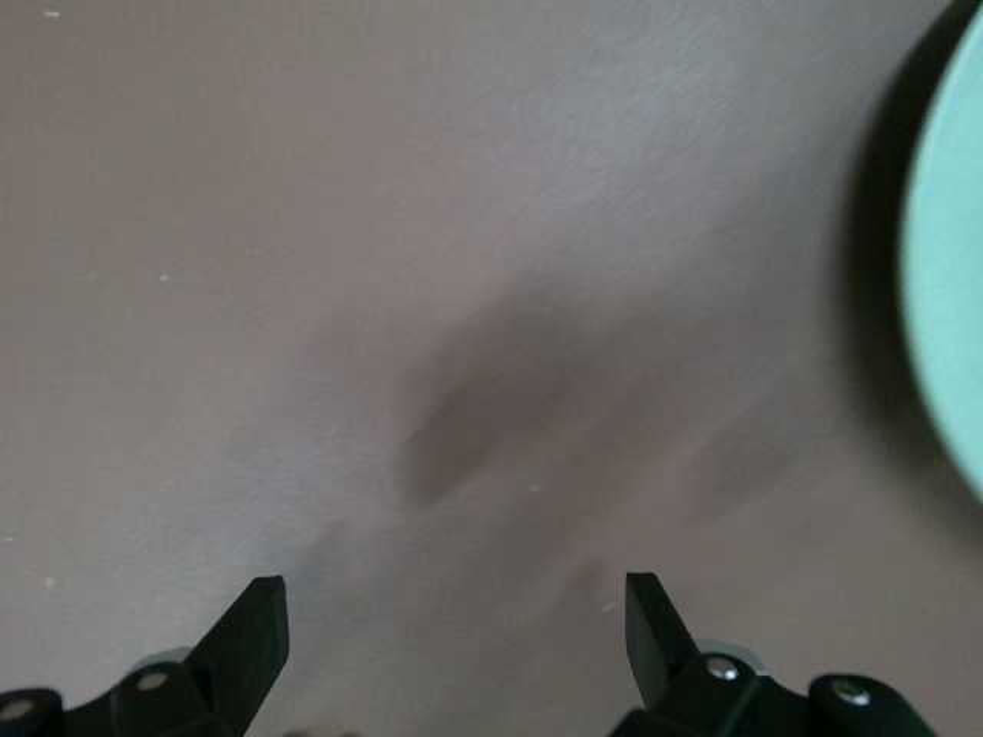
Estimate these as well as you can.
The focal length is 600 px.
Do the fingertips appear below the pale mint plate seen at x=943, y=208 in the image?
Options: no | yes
yes
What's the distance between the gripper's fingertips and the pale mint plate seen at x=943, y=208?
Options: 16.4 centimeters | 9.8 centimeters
16.4 centimeters
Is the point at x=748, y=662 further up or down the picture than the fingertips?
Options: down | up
down
